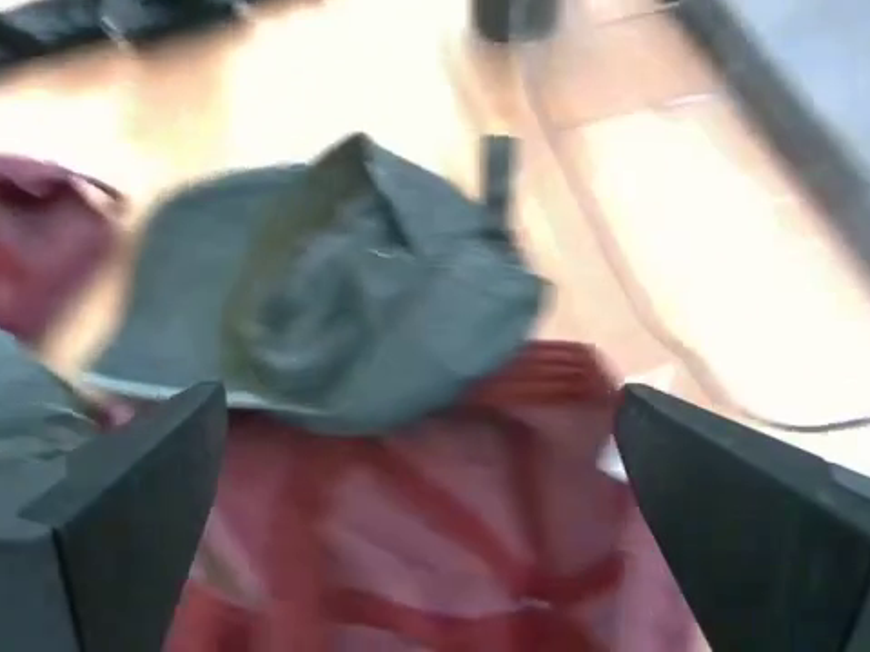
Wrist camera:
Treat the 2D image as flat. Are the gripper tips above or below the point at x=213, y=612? The gripper tips appear above the point at x=213, y=612 in the 2D image.
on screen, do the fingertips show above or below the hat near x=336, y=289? The fingertips appear below the hat near x=336, y=289 in the picture.
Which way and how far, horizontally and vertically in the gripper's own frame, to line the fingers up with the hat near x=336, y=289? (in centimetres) Shift 2.5 cm left and 4.9 cm down.
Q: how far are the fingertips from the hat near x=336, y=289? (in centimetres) I estimate 24.2 cm.
